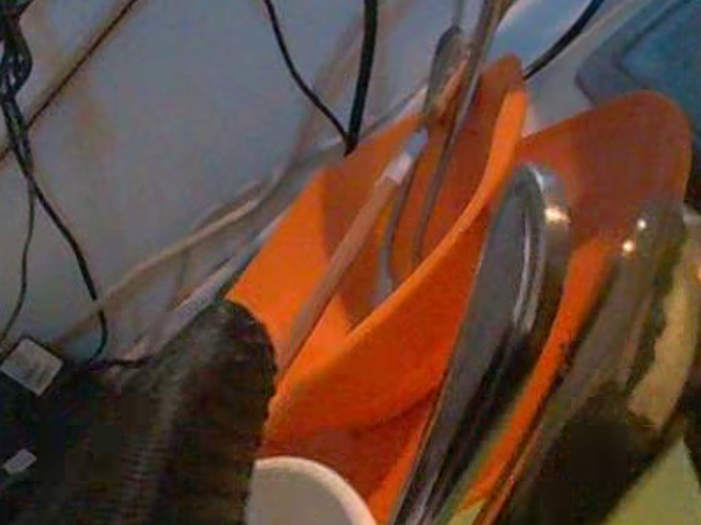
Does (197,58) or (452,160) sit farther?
(197,58)

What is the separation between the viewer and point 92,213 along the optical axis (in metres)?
0.50

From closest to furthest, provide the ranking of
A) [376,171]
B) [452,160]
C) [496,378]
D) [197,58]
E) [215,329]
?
1. [496,378]
2. [215,329]
3. [452,160]
4. [376,171]
5. [197,58]

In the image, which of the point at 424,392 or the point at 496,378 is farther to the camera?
the point at 424,392

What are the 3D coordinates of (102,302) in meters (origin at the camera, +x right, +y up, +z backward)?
(-0.178, -0.030, -0.529)

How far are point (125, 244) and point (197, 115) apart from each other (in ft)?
0.38

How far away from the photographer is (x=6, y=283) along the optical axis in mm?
539

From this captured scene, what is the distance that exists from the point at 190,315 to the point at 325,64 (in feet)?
0.69

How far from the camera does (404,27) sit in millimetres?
419

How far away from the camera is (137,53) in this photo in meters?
0.43

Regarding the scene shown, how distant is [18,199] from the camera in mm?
500

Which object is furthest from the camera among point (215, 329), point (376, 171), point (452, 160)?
point (376, 171)

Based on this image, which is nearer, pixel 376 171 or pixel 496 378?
pixel 496 378

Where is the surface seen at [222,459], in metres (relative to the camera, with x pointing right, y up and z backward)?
(-0.015, -0.022, -0.082)

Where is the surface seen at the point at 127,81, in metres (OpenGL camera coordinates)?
(-0.134, 0.109, -0.443)

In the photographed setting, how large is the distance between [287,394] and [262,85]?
0.28m

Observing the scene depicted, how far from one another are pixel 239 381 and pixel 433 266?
10.5 centimetres

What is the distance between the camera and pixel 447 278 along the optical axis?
0.19 metres

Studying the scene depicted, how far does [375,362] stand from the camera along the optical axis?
20.2 cm

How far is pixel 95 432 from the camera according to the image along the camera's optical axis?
0.07 meters

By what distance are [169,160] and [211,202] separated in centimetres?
3.8

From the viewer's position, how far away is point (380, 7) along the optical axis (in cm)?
41.2

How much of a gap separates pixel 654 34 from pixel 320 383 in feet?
0.82
